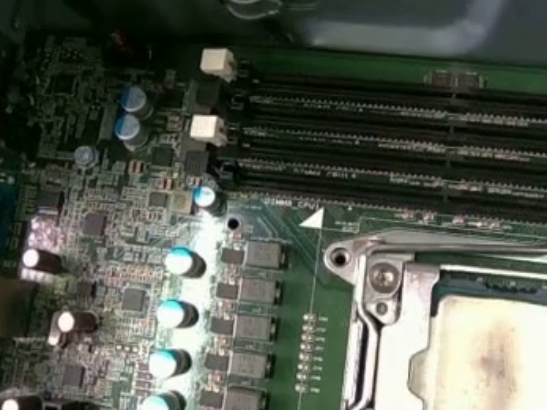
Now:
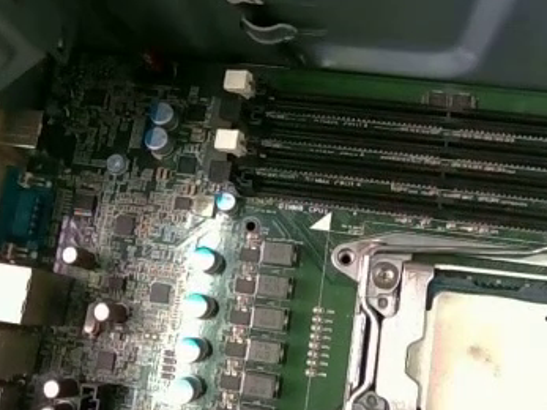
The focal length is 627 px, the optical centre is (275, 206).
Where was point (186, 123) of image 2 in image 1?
[162, 111]
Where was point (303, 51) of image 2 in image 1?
[291, 28]
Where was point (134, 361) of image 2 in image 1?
[105, 376]
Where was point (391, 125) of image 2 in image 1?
[390, 109]
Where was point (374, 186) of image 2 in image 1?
[371, 178]
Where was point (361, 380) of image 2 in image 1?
[358, 397]
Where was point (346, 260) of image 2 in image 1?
[340, 261]
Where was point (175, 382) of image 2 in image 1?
[150, 399]
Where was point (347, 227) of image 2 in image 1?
[341, 224]
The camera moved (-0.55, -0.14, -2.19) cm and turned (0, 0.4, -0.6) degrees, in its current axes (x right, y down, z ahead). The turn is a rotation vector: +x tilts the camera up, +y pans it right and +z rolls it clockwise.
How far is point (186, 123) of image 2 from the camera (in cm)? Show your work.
Match in image 1: (162, 111)
Lens distortion: small
Without the rotation = (162, 111) rotated by (0, -0.4, 0.6) degrees = (158, 110)
Parallax in x = 158 - 186 = -28 px
Pixels from centre = 158 - 275 = -117 px
Depth = (focal length * move right - pixels from centre * move ahead) / parallax = (627 * (-0.55) - (-117) * (-2.19)) / (-28) = (-344.85 - 256.23) / (-28) = -601.08 / (-28) = 21.5 cm
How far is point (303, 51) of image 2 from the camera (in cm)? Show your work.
Match in image 1: (291, 28)
Lens distortion: small
Without the rotation = (291, 28) rotated by (0, -0.4, 0.6) degrees = (288, 28)
Parallax in y = 28 - 51 = -23 px
Pixels from centre = 28 - 206 = -178 px
Depth = (focal length * move down - pixels from centre * move ahead) / parallax = (627 * (-0.14) - (-178) * (-2.19)) / (-23) = (-87.78 - 389.82) / (-23) = -477.6 / (-23) = 20.8 cm
